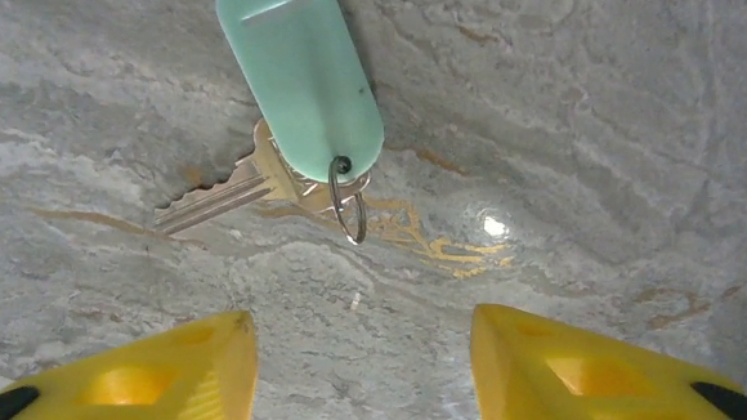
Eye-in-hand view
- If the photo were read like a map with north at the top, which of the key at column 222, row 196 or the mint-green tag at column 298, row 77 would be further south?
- The key
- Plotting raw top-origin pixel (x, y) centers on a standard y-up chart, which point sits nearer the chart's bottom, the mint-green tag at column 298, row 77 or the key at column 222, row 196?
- The mint-green tag
